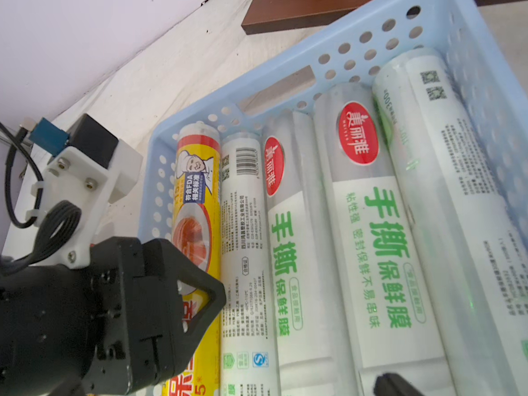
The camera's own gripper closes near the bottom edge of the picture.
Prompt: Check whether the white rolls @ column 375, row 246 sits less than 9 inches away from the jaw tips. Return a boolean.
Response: True

